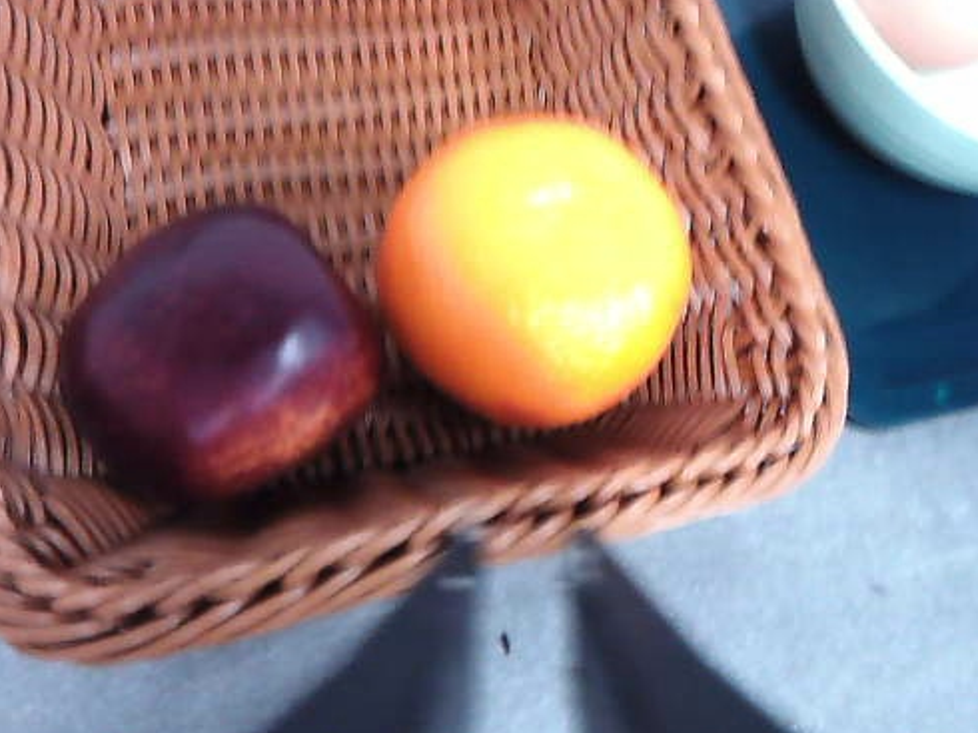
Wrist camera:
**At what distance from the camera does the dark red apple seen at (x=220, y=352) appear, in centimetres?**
Looks like 18.2 cm.

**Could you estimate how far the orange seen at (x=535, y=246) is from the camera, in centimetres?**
20.2 cm, roughly.

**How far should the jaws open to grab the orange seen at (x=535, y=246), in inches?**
Somewhere near 2.9 in.

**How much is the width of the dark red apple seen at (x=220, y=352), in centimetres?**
It measures about 6.1 cm.

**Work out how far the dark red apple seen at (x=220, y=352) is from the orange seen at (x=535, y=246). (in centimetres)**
7.0 cm

